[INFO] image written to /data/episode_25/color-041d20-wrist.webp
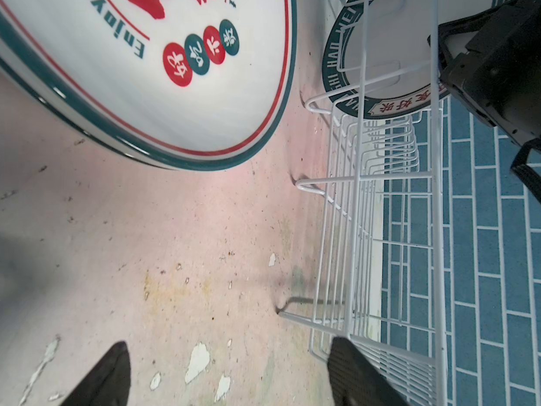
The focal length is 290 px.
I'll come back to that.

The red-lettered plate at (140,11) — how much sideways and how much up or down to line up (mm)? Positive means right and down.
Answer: -36, -93
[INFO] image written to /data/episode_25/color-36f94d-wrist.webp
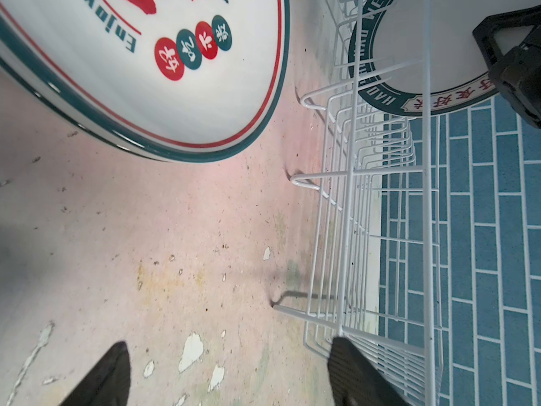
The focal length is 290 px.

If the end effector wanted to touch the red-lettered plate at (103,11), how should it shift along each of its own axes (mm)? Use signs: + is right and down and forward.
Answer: -48, -93, 69
